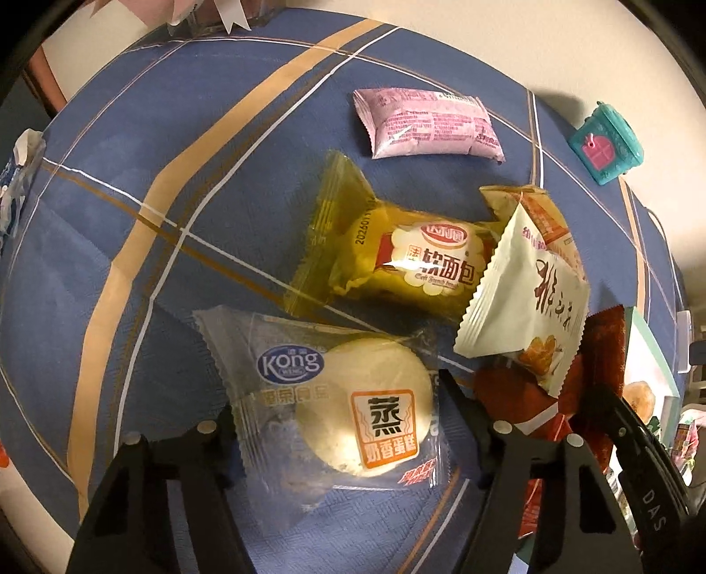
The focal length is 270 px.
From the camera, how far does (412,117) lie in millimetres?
132

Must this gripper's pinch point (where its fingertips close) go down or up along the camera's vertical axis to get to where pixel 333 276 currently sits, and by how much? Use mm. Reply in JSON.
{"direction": "up", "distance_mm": 46}

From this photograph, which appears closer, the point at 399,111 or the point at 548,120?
the point at 399,111

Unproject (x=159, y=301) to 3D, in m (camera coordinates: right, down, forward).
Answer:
(-0.104, -0.001, 0.120)

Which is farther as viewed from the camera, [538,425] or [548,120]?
[548,120]

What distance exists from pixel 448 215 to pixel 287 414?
13.9cm

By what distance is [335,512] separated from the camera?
112mm

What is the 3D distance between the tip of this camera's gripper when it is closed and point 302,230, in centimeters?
7.8

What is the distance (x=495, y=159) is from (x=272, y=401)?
20.5 centimetres

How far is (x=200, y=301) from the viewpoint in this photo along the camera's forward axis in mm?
124

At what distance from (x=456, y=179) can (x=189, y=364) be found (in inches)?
7.68

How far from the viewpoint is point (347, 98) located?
0.165 metres

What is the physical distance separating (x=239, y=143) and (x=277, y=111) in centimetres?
3.9

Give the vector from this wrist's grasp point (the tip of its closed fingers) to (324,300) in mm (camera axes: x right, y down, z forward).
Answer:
(-13, -36, 2)

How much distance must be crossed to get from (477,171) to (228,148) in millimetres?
173

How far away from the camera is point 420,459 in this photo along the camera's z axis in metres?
0.093

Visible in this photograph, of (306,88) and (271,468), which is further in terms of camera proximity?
(306,88)

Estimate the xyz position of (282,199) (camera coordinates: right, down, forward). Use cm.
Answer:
(-3.9, -5.8, 14.0)

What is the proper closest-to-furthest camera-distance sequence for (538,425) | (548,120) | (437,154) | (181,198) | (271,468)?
(271,468), (538,425), (181,198), (437,154), (548,120)

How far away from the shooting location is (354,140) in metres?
0.155

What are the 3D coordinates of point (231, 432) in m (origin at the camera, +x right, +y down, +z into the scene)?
(-0.040, 0.043, 0.078)

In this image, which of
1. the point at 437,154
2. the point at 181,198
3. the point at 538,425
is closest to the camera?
the point at 538,425

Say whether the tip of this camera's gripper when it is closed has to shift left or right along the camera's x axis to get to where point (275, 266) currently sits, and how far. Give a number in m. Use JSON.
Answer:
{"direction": "left", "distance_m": 0.038}

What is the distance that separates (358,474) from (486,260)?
0.305 feet

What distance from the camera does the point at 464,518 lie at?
0.387ft

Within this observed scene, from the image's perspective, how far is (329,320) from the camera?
0.432ft

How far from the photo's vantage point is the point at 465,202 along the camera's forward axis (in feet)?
0.514
